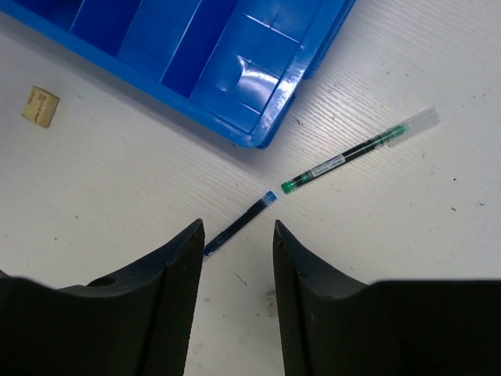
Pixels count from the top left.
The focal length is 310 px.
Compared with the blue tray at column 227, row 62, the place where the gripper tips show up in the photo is lower.
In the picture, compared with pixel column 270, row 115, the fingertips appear lower.
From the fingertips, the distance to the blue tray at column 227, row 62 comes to 0.180m.
